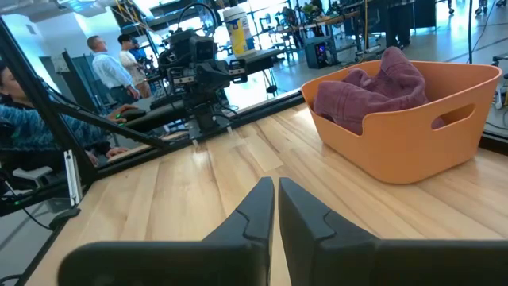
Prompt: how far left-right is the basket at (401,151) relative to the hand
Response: 18.5 cm right, more or less.

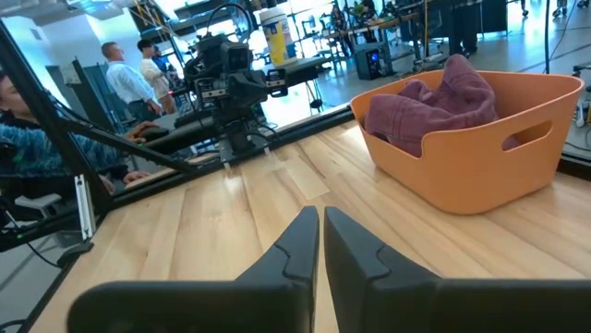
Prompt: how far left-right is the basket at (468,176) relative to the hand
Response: 18.7 cm right, more or less.

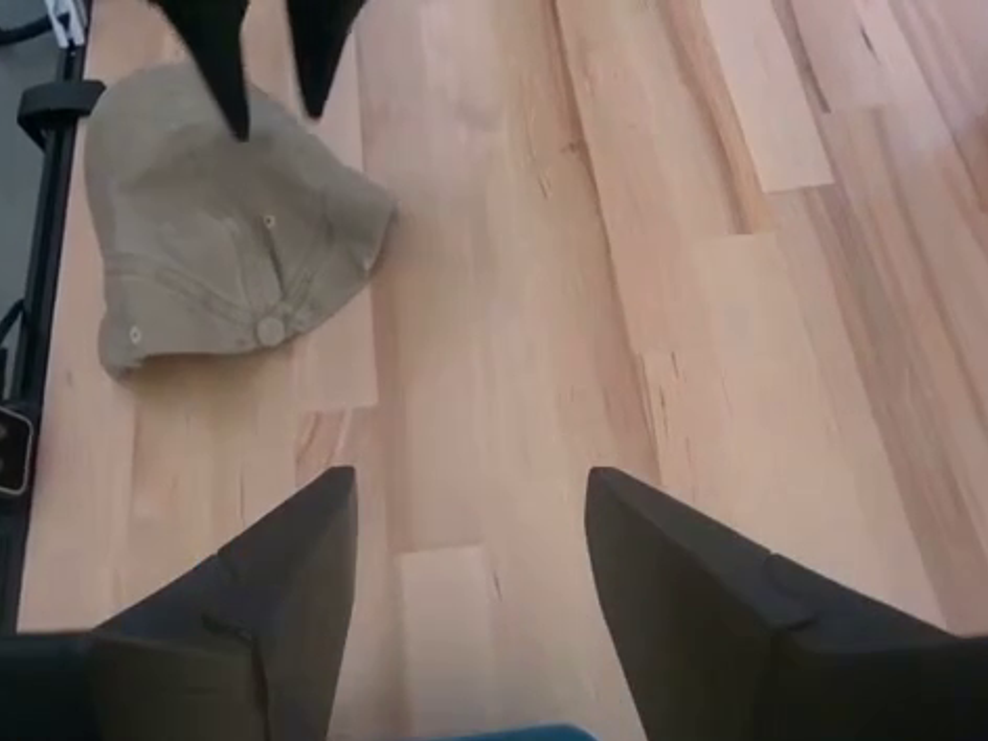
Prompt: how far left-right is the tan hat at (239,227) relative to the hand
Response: 10.8 cm left, more or less.

